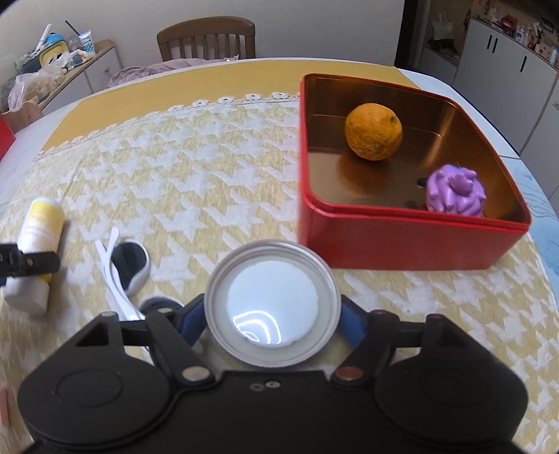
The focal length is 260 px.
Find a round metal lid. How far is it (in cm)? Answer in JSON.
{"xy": [272, 304], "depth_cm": 11.9}
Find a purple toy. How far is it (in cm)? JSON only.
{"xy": [456, 190], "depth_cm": 15.1}
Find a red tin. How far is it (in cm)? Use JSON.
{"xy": [402, 238], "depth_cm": 14.3}
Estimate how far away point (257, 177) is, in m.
0.230
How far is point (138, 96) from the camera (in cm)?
34.9
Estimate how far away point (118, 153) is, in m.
0.264
